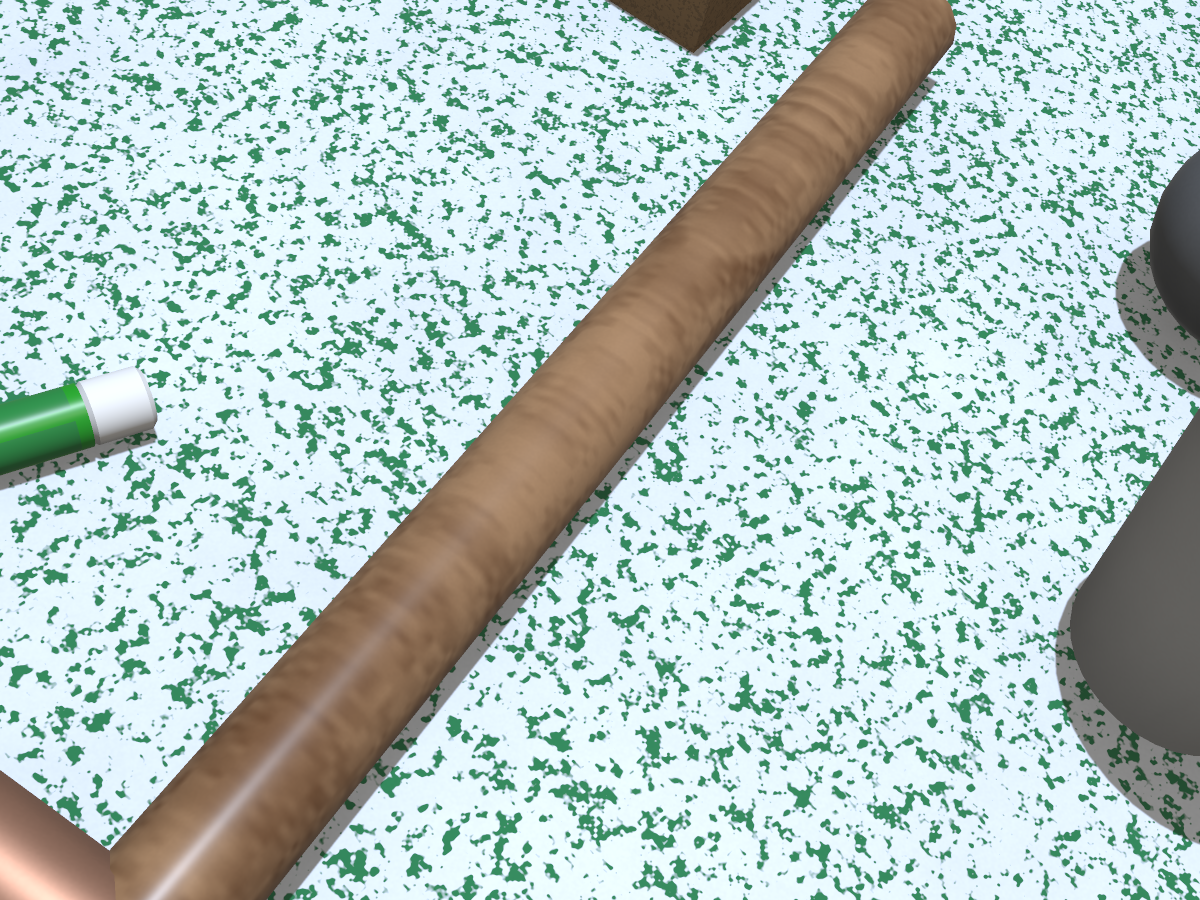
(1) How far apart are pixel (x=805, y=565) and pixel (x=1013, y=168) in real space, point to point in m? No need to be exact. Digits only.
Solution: 0.14
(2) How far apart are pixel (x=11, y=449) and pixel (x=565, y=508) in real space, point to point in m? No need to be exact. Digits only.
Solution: 0.10
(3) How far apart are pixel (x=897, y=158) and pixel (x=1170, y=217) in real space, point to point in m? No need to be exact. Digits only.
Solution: 0.07
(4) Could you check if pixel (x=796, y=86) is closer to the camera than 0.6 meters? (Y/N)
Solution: Y.
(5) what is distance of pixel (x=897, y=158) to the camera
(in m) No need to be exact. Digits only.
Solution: 0.40
